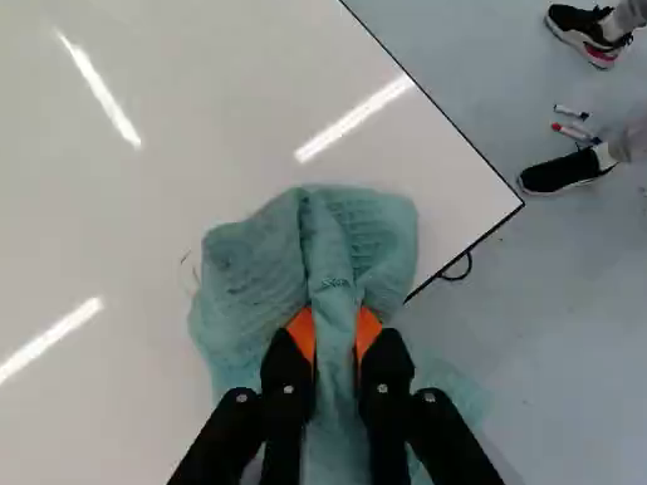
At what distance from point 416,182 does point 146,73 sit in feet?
0.75

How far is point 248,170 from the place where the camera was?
23.4 cm

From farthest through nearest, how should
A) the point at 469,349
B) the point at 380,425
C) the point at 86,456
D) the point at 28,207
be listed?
1. the point at 469,349
2. the point at 28,207
3. the point at 86,456
4. the point at 380,425

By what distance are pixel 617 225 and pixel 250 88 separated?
4.272 feet

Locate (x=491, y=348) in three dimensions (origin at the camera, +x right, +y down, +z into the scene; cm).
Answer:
(54.5, 34.4, 92.6)

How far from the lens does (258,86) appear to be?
24.7 cm

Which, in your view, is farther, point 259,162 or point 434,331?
point 434,331

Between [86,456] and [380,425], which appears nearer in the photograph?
[380,425]

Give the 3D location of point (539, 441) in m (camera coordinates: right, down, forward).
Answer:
(0.685, 0.630, 0.867)

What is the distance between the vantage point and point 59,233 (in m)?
0.23

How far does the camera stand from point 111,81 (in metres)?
0.25

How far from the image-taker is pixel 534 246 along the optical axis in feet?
3.24

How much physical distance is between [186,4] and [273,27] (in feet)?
0.25

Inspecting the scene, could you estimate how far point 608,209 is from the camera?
1006 mm

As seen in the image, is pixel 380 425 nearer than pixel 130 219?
Yes

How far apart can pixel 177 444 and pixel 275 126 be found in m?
0.24

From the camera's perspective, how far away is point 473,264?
98.4 cm

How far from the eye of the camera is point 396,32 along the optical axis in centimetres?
119.1

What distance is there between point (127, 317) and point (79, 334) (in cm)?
3.6

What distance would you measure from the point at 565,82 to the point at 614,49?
188 millimetres

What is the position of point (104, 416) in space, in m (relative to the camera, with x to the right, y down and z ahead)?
(-0.150, 0.120, 0.199)

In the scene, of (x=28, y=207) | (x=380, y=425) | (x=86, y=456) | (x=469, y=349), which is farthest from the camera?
(x=469, y=349)

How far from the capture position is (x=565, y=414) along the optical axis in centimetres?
87.9
